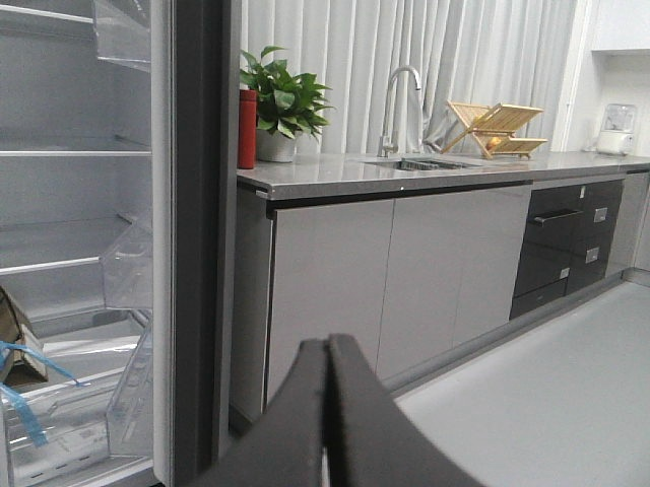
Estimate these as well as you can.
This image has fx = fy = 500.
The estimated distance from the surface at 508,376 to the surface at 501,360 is ten centimetres.
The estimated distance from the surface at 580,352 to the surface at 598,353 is eleven centimetres.
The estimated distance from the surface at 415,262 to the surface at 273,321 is fifty-three centimetres.
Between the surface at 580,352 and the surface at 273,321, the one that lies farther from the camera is the surface at 580,352.
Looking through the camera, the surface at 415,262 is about one hundred fifty-two centimetres away.
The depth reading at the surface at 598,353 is two hundred forty-two centimetres.
